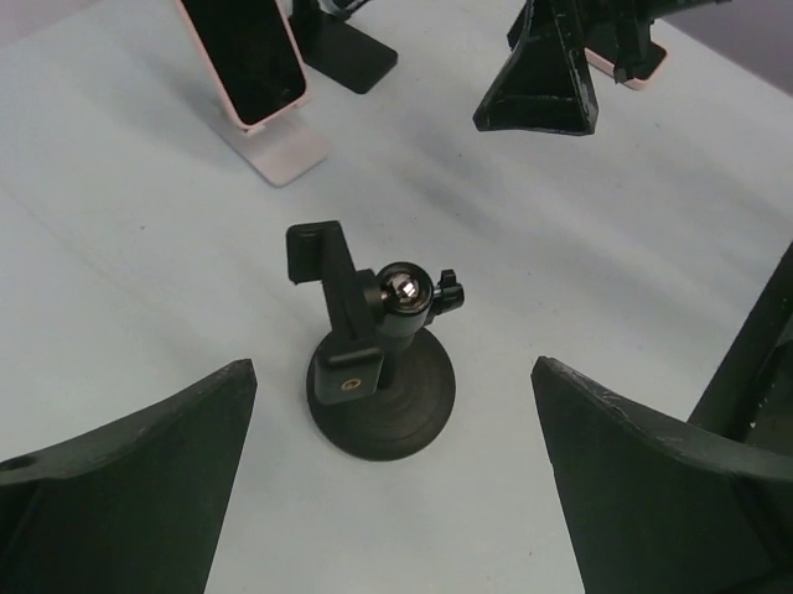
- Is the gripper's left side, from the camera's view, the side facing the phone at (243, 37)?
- Yes
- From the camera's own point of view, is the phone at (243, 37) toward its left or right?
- Left
